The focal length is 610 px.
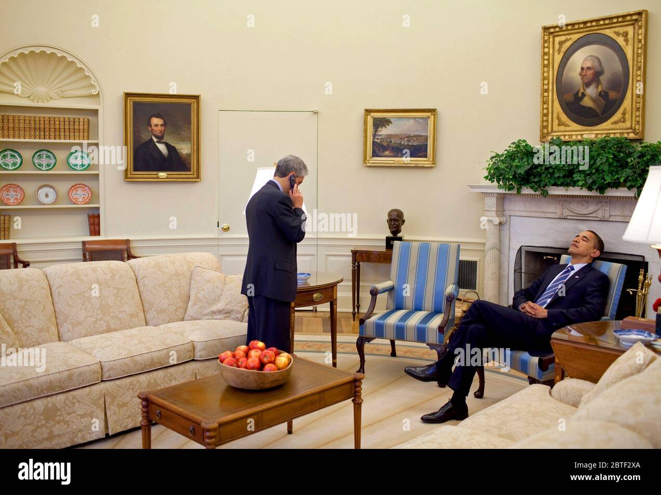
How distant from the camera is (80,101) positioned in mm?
6924

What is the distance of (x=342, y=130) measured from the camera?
7160 mm

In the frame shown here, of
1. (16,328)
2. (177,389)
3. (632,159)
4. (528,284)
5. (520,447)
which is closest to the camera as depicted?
(520,447)

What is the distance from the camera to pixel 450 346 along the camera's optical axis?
428cm

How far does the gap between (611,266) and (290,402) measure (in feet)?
8.54

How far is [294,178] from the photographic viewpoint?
13.4 ft

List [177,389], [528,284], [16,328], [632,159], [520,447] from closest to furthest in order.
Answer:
[520,447]
[177,389]
[16,328]
[632,159]
[528,284]

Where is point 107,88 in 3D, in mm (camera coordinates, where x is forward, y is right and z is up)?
(6870, -2512, 1787)

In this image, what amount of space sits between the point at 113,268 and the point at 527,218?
4112 mm

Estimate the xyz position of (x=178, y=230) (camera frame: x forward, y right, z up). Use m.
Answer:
(7.17, -1.78, 0.20)

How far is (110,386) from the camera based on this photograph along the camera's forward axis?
3638mm

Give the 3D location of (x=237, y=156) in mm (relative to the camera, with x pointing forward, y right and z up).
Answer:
(7123, -1087, 1060)

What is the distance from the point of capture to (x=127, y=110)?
271 inches

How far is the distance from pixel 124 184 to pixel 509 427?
5.53 meters

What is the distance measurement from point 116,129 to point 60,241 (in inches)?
55.3

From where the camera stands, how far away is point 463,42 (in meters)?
6.79

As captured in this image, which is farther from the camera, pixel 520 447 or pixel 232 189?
pixel 232 189

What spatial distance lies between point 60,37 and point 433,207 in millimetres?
4549

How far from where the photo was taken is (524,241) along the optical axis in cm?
636

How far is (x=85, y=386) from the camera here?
139 inches
